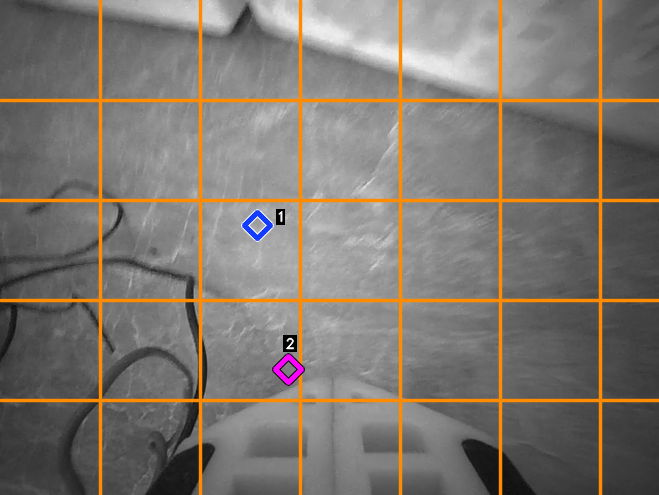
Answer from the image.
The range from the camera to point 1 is 16.7cm.
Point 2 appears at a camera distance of 14.4cm.
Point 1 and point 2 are 6.0cm apart.
